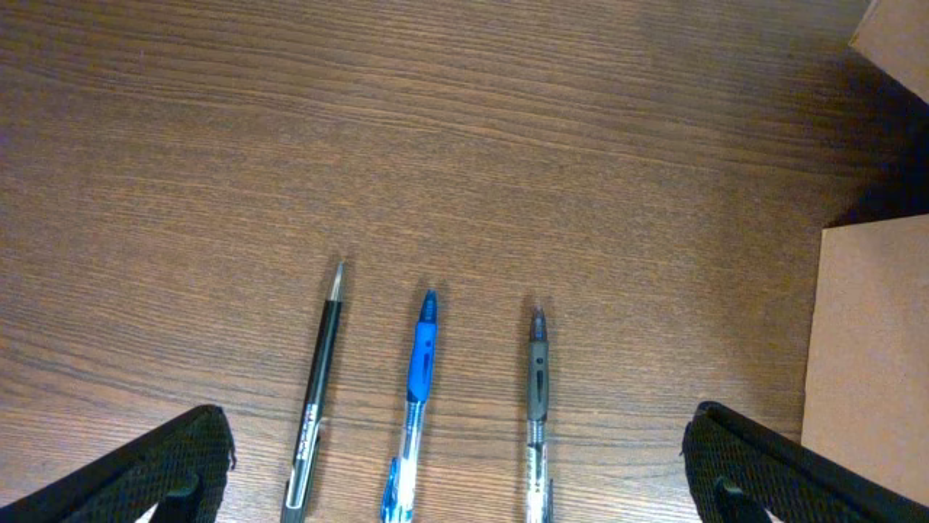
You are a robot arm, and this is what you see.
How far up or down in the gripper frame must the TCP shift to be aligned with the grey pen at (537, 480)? Offset is 5.4 inches down.
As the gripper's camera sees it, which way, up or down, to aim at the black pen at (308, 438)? Down from the camera's view.
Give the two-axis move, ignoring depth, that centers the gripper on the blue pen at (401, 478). You'd go 1.3 inches left and 5.3 inches down.
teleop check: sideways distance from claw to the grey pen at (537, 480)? It's 1.5 inches right.
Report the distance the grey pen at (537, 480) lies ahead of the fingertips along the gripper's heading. 3.9 inches in the pointing direction.
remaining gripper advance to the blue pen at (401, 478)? That'd be 3.8 inches.
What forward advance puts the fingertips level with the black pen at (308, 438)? It's 4.2 inches.
